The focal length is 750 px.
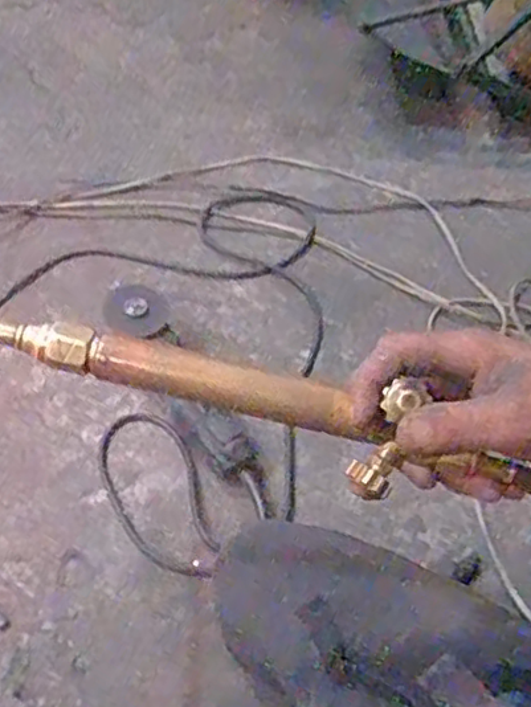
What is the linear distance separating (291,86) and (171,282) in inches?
18.25

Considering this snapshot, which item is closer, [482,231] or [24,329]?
[24,329]

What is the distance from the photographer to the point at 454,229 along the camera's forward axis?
122.6 cm

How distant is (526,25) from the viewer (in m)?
1.17

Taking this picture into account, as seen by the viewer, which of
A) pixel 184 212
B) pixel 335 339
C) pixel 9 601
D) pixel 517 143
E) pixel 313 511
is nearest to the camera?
pixel 9 601

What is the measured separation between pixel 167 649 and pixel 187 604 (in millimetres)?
52

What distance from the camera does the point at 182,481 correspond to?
89.3cm

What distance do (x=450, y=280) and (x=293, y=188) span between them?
29.2 centimetres

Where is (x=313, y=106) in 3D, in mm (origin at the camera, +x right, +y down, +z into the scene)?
(79, -422, 1316)

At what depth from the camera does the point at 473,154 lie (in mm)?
1319

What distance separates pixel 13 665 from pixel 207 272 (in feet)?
1.96

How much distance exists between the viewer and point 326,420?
412 millimetres

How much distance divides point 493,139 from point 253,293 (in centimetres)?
54.8

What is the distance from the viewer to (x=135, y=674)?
0.77 metres

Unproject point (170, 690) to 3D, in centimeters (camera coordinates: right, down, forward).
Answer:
(-10.0, 35.3, 76.2)

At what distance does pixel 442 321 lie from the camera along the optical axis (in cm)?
107.9

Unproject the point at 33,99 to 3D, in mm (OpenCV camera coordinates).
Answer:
(-402, -436, 1296)

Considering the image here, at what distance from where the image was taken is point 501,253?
125.1cm

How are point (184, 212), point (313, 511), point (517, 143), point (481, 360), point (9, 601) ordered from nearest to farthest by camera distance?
point (481, 360)
point (9, 601)
point (313, 511)
point (184, 212)
point (517, 143)

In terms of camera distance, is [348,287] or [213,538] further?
[348,287]

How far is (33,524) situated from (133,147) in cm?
70.3

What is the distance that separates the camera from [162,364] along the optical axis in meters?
0.41

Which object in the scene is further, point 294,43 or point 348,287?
point 294,43
